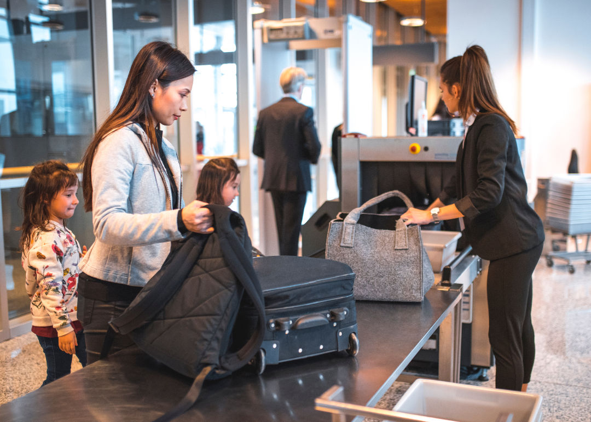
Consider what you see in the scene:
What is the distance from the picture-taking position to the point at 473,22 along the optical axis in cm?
662

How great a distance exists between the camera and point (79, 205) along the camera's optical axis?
404 centimetres

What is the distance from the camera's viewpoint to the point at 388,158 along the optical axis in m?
2.73

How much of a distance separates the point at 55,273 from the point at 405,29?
443 inches

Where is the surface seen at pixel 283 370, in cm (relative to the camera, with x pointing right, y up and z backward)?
(-3, -34, -125)

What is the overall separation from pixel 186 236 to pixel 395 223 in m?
0.94

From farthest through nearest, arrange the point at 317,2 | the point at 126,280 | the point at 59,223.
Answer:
1. the point at 317,2
2. the point at 59,223
3. the point at 126,280

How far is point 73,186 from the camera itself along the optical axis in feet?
7.11

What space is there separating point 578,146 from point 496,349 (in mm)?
5268

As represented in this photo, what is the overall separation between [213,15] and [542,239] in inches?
166

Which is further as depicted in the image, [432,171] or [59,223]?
[432,171]

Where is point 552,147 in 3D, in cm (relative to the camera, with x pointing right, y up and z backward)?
(289, 72, -662)

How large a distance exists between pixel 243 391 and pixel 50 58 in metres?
3.31

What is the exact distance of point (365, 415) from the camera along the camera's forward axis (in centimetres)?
101

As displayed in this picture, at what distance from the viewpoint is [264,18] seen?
23.4 feet

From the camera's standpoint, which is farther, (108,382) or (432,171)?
(432,171)

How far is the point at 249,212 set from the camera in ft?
18.6

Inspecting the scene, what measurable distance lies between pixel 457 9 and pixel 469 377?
16.5ft

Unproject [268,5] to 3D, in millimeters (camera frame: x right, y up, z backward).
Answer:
(-315, 2385, -6863)

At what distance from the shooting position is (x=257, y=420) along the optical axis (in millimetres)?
1044

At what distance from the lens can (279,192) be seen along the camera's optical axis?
4727 mm

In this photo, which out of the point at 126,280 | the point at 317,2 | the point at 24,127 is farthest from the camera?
the point at 317,2

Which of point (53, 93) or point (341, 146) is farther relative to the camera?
point (53, 93)
